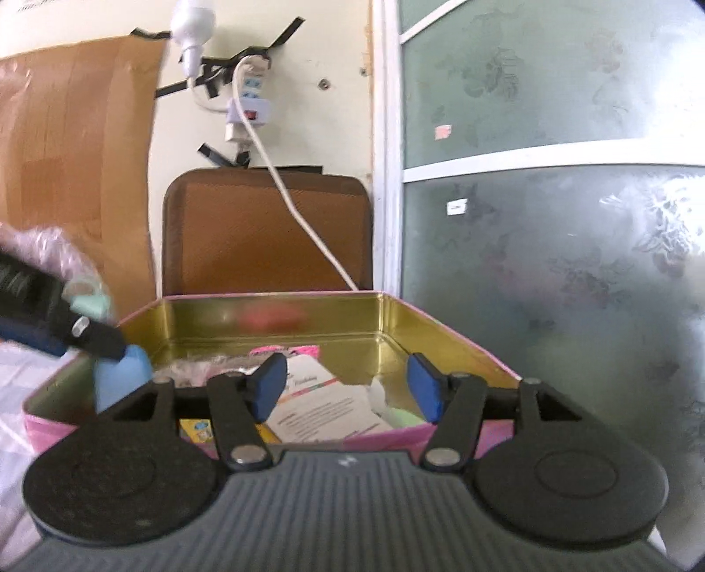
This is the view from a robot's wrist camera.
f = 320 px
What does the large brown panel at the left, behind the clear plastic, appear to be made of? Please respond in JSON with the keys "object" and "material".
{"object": "large brown panel", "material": "cardboard"}
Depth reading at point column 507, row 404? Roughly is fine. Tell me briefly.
Point column 507, row 404 appears at a camera distance of 8cm.
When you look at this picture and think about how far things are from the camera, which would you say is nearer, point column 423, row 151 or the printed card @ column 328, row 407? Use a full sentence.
Checking point column 423, row 151 against the printed card @ column 328, row 407, the one with less depth is the printed card @ column 328, row 407.
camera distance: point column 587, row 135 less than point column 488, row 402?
no
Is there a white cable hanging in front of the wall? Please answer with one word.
Yes
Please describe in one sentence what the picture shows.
A black gripper with blue-tipped fingers is positioned before an open, gold-lined container holding assorted small items, with a wall-mounted power outlet and frosted panels in the background.
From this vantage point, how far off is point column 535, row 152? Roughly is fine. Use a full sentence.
The estimated depth of point column 535, row 152 from the camera is 29cm.
